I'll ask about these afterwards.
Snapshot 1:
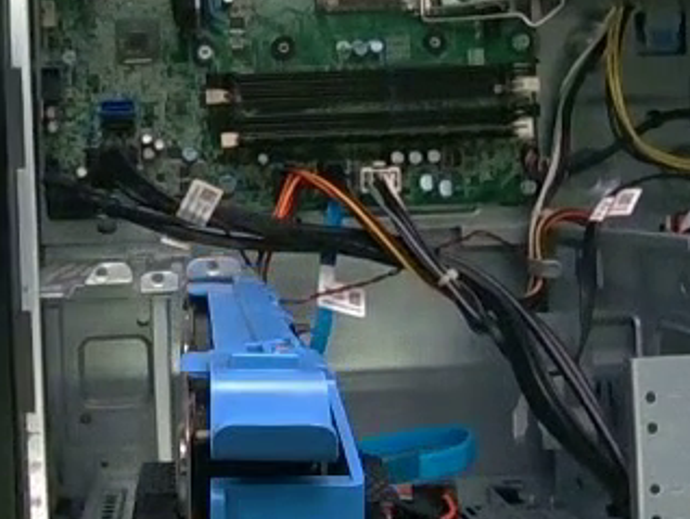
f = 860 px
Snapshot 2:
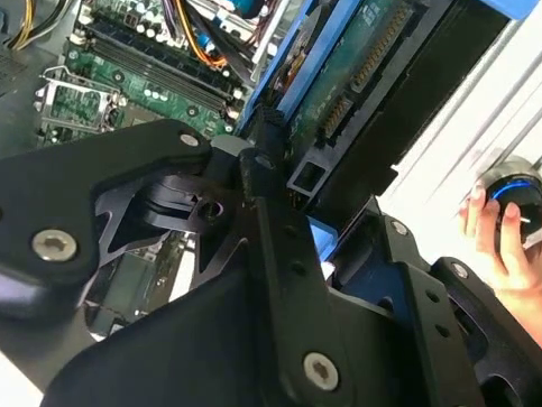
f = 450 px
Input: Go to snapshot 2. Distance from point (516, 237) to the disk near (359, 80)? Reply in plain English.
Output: It's about 391 mm.
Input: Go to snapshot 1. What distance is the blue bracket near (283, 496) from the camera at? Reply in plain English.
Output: It's about 123 mm away.
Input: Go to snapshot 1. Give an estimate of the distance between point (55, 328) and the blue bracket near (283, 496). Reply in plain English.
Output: The distance is about 325 mm.
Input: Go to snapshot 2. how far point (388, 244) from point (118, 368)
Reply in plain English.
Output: It's about 76 mm.
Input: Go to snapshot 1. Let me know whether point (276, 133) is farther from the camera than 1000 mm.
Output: nope
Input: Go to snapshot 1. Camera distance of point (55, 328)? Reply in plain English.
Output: Point (55, 328) sits about 419 mm away.
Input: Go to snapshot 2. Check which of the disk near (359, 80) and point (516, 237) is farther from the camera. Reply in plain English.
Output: It's point (516, 237).
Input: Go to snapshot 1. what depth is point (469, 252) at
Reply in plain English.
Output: Close to 444 mm.
